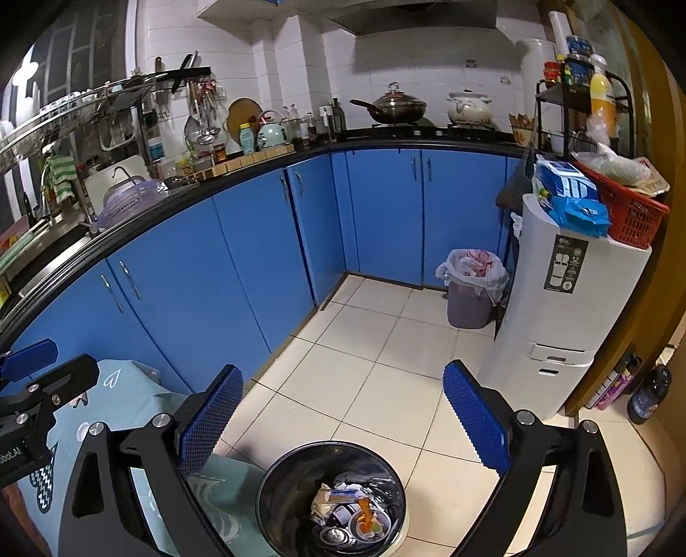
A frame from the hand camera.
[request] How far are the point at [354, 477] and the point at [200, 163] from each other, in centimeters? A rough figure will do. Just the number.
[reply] 137
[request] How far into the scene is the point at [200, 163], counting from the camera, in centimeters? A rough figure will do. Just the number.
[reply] 103
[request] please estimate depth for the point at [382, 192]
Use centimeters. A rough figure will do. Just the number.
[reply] 119
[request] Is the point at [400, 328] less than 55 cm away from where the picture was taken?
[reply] no
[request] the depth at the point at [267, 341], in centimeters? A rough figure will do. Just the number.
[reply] 107
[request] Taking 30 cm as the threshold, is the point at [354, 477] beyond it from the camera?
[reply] yes
